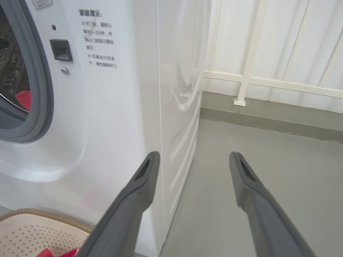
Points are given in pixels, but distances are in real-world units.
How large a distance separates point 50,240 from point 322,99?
4.315 feet

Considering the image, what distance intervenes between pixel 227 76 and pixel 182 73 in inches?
27.04

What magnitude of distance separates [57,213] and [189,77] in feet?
1.342

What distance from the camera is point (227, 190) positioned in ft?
1.866

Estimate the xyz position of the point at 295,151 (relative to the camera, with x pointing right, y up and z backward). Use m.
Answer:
(0.547, -0.104, -0.719)

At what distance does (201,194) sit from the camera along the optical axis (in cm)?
56.1

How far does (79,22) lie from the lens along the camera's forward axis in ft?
0.497

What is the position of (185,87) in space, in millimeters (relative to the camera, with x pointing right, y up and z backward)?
(27, 80, -340)

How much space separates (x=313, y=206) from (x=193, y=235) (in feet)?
1.303

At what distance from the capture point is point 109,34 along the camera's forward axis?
5.87 inches

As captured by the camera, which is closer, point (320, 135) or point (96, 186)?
point (96, 186)

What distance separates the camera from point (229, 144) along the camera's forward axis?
2.513 ft

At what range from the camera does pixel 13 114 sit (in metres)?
0.383

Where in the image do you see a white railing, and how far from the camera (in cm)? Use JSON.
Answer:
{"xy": [299, 86], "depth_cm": 82.5}

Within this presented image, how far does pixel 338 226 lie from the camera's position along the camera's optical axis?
1.475 feet

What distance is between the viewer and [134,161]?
22.6 cm

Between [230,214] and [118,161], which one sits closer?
[118,161]

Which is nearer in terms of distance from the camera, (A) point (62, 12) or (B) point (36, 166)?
(A) point (62, 12)
